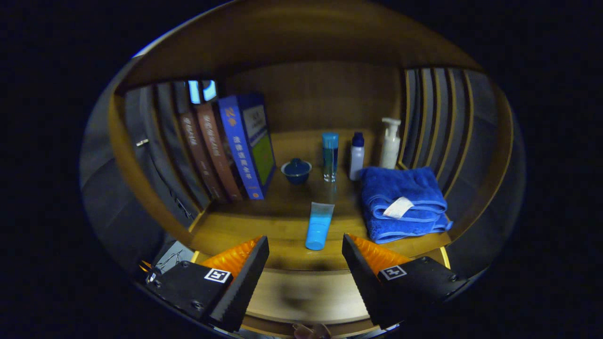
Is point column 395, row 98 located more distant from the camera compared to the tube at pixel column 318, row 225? yes
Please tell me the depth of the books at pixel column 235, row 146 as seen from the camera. The camera is 0.273 m from the books at pixel column 235, row 146.
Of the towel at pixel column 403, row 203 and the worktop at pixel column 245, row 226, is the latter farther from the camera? yes
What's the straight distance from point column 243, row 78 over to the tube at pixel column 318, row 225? Around 0.464 m.
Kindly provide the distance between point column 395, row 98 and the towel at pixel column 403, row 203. Close to 0.350 m.
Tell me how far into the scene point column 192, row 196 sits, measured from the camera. The camera is 0.264 m from point column 192, row 196.
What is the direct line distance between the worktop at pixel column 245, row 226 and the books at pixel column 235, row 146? Roughly 0.184 m.
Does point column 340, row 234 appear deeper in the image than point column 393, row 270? yes
